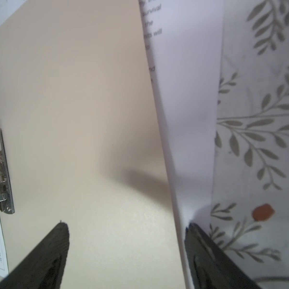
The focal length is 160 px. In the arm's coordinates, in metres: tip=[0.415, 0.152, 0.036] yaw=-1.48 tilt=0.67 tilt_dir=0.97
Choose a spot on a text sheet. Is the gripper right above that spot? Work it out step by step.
Text sheet: at (185, 112)
Spot straight below the gripper: (141, 215)
Error right in the image ≈ 0.029 m
Error up in the image ≈ 0.066 m
Image right, in the arm's axes = (cos(yaw), sin(yaw)) = (cos(-1.48), sin(-1.48)) = (0.091, -0.996)
Image up, in the arm's axes = (-sin(yaw), cos(yaw)) = (0.996, 0.091)
Move = error right × image right + error up × image up = 0.029 × (0.091, -0.996) + 0.066 × (0.996, 0.091) = (0.068, -0.023) m
Goal = tip + move = (0.415, 0.152) + (0.068, -0.023) = (0.483, 0.129) m
Distance to move = √(0.068² + (-0.023)²) = 0.072 m
Lined up (within 0.02 m)? 0.072 ≥ 0.02, so no
